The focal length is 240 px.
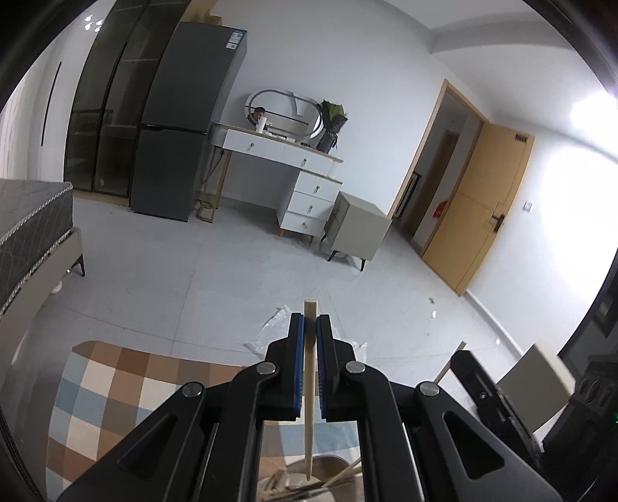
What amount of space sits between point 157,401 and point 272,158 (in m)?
1.52

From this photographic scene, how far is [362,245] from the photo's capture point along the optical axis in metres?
1.79

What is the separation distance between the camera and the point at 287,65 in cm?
144.7

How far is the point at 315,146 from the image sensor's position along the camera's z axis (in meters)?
1.87

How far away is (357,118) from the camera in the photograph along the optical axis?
1807 millimetres

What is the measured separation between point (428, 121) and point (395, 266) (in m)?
1.60

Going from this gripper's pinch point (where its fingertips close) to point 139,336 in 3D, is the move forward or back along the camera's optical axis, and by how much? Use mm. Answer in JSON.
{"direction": "forward", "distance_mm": 574}

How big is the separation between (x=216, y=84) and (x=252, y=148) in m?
0.52

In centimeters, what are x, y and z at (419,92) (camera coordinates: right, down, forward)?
(111.6, -171.2, 173.1)

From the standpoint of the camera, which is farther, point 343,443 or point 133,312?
point 133,312

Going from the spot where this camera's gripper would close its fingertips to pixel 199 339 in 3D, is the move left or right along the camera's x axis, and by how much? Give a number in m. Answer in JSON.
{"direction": "left", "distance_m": 0.426}

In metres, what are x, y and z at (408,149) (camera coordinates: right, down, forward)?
(1.026, -1.164, 2.072)

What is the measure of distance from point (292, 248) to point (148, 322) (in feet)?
3.92

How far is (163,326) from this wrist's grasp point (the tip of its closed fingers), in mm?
910

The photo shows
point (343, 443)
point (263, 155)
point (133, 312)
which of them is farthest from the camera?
point (263, 155)

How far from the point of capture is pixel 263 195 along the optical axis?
212.4 centimetres

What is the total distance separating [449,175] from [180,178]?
321.2cm

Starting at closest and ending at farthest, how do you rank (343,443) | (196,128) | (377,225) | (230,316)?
(343,443) → (230,316) → (196,128) → (377,225)

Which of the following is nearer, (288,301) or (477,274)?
(288,301)

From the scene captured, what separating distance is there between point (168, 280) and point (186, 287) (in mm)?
103

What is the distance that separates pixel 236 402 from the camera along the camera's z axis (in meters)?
0.06

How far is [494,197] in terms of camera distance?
6.426 feet

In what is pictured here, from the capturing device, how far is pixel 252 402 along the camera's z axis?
61 mm

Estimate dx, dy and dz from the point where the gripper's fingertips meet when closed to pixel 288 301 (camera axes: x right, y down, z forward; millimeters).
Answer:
(-102, 167, 1124)

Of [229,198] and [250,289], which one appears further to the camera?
[229,198]

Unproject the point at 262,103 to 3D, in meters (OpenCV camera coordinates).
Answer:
(-0.371, -1.296, 1.587)

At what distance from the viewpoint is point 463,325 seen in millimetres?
1725
